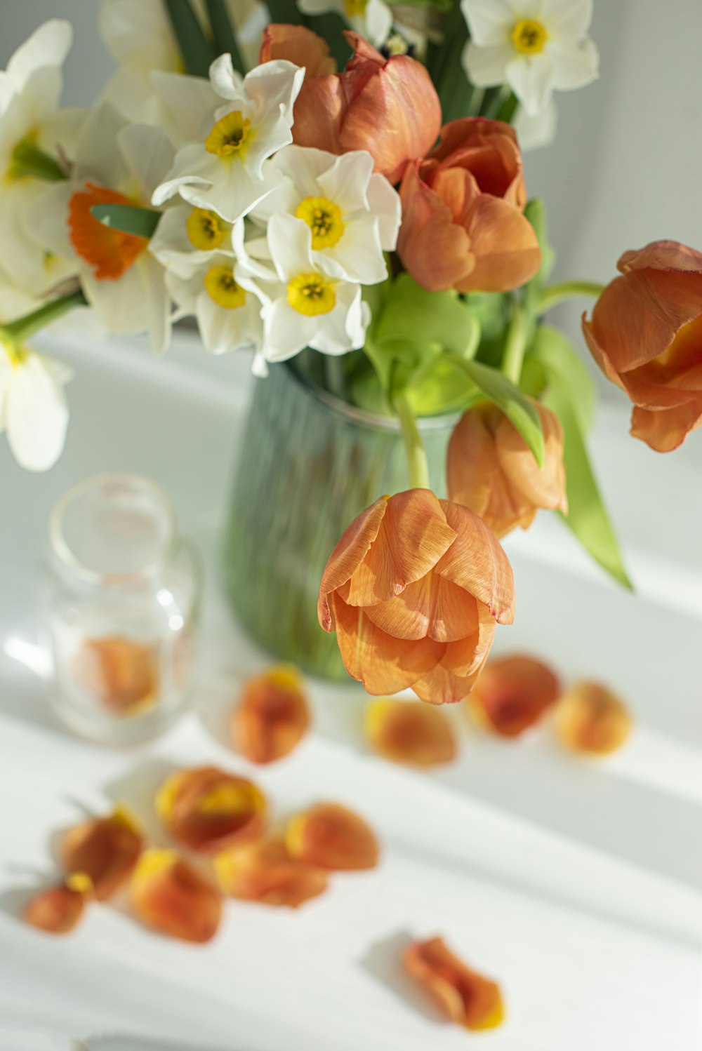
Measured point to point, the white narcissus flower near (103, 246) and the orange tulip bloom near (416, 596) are 6.5 inches apart.
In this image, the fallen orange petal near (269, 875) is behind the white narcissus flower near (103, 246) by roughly 4.6 inches.
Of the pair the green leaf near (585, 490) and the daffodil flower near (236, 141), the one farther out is the green leaf.
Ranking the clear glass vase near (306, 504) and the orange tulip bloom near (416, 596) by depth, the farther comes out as the clear glass vase.
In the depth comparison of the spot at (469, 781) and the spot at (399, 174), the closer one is the spot at (399, 174).
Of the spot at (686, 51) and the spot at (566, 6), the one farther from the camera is the spot at (686, 51).
